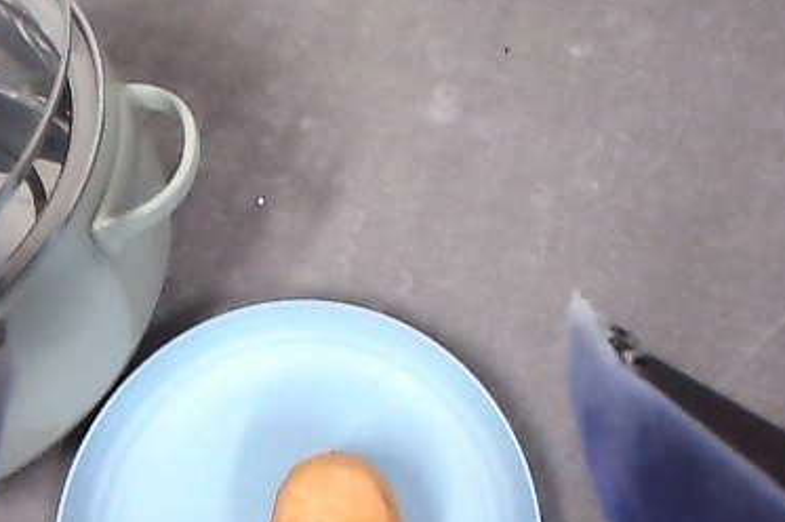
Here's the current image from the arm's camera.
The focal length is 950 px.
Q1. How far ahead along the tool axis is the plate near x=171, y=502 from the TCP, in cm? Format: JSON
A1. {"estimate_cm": 22.0}

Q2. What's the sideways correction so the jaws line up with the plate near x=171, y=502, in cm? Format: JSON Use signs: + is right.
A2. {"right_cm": -5.4}

